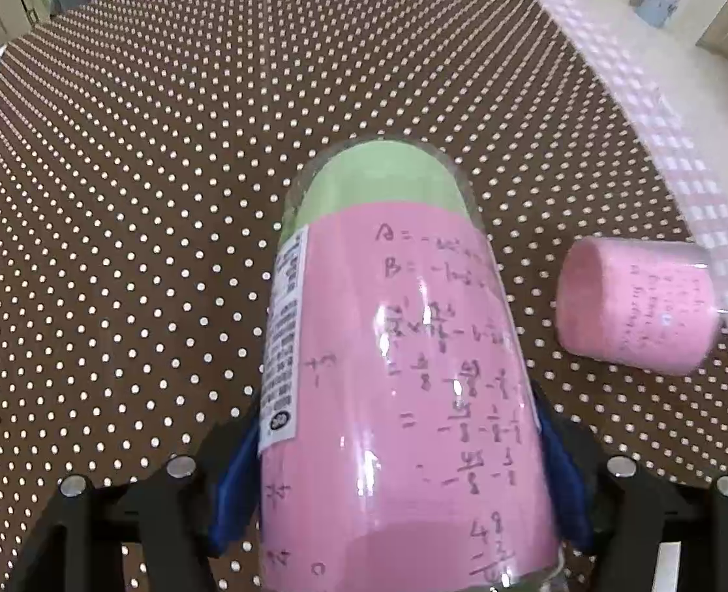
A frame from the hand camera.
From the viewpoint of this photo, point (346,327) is 8 cm away.
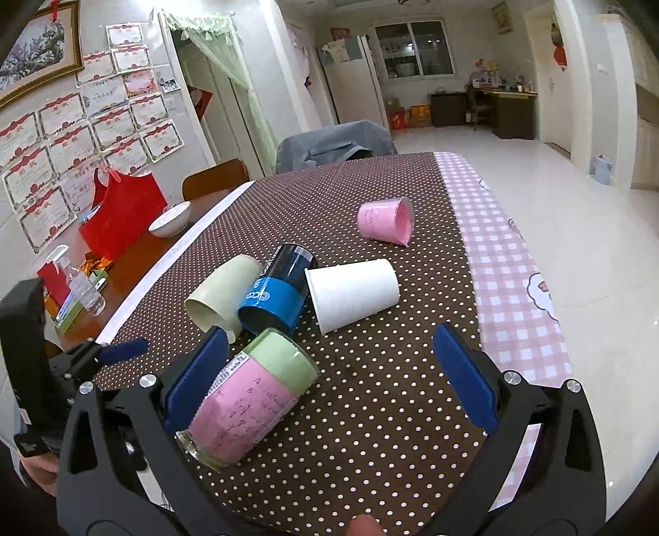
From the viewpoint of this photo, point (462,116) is 362 cm away.
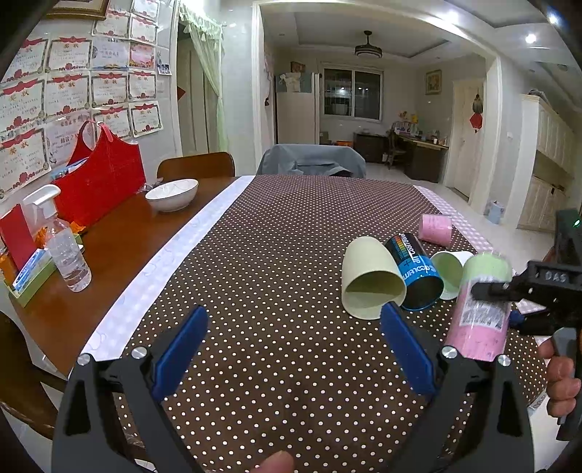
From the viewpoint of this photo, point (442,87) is 272 cm away.
